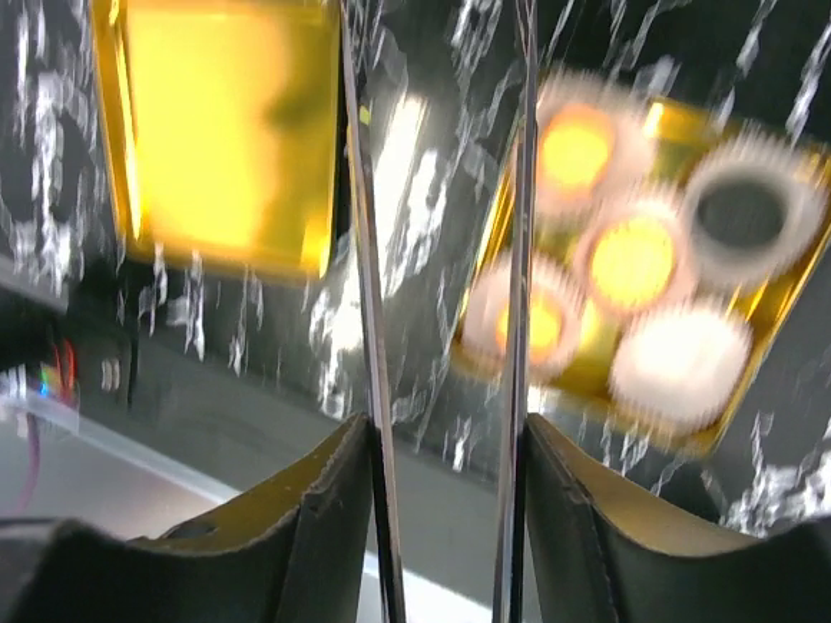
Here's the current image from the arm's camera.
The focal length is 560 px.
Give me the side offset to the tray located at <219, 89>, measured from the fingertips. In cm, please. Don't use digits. Fifteen centimetres left
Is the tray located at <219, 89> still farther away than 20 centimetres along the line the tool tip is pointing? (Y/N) Y
